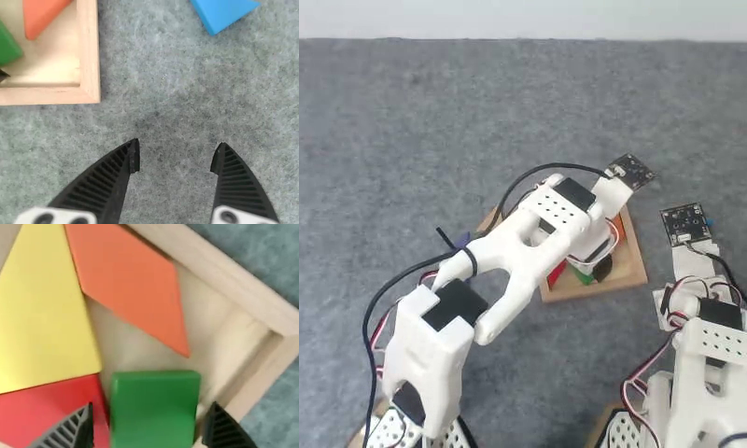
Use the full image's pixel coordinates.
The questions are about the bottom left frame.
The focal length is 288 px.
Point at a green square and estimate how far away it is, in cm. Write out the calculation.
Pixel: (154, 411)
Endpoints: (110, 415), (195, 413)
Size in pixels = sqrt((195 - 110)**2 + (415 - 413)**2) = 85 px
Real size ~ 3.6 cm
Depth = focal length * real size / size in pixels = 288 * 3.6 / 85 = 12.2 cm
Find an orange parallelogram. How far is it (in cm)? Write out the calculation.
Pixel: (130, 285)
Endpoints: (111, 310), (153, 250)
Size in pixels = sqrt((153 - 111)**2 + (310 - 250)**2) = 73 px
Real size ~ 2.5 cm
Depth = focal length * real size / size in pixels = 288 * 2.5 / 73 = 9.9 cm
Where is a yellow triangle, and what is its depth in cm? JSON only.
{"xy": [33, 330], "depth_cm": 11.0}
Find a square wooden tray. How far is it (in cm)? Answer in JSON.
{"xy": [250, 304], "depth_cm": 10.8}
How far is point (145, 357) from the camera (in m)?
0.118
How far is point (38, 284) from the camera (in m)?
0.104
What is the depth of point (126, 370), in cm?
12.0
